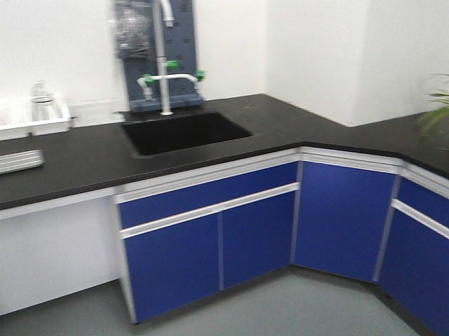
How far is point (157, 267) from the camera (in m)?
1.37
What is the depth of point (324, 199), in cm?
153.4
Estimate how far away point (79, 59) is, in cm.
163.3
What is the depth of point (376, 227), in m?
1.52
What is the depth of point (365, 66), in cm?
148.8
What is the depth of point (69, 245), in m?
1.55
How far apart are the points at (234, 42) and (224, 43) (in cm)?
6.4
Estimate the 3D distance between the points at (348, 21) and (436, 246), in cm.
96.8
